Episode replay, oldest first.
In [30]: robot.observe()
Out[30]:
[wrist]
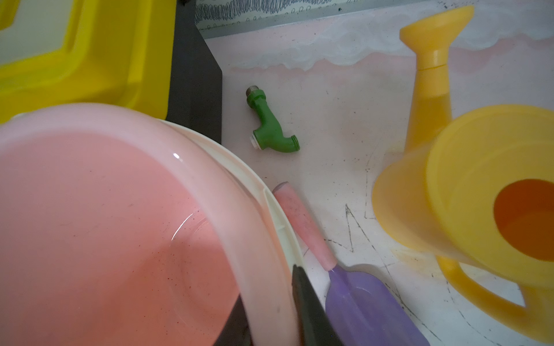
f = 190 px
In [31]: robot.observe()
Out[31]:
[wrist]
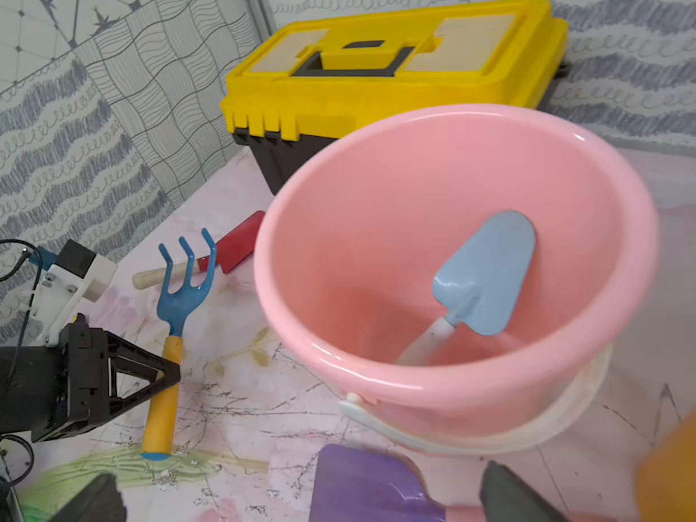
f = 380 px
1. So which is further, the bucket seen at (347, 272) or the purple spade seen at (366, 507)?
The bucket
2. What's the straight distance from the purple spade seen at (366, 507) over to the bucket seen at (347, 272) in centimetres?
18.1 centimetres
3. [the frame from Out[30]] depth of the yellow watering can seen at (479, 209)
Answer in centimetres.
11.0 centimetres
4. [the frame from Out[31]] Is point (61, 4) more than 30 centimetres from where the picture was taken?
Yep
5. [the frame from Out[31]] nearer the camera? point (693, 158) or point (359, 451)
Point (359, 451)
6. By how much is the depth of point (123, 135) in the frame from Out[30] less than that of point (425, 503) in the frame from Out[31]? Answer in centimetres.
21.8 centimetres
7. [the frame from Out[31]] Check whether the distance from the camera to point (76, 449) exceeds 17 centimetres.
Yep
